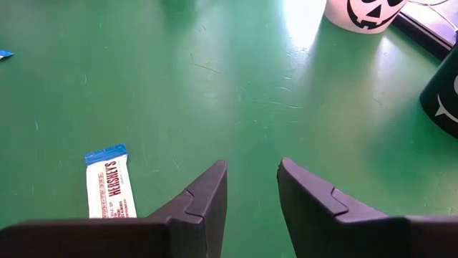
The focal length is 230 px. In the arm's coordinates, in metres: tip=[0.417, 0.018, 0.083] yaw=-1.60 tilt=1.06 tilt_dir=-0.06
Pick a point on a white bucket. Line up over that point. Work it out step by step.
White bucket: pixel (365, 16)
Spot straight below the gripper: (240, 228)
Gap right in the image ≈ 0.196 m
Gap up in the image ≈ 0.310 m
Image right, in the arm's axes = (cos(yaw), sin(yaw)) = (cos(-1.60), sin(-1.60)) = (-0.029, -1.000)
Image up, in the arm's axes = (-sin(yaw), cos(yaw)) = (1.000, -0.029)
Move = gap right × image right + gap up × image up = 0.196 × (-0.029, -1.000) + 0.310 × (1.000, -0.029) = (0.304, -0.205) m
Target = tip + move = (0.417, 0.018) + (0.304, -0.205) = (0.721, -0.187) m
Length of the move = √(0.304² + (-0.205)²) = 0.367 m
Lined up to begin with (within 0.02 m)? 0.367 ≥ 0.02, so no
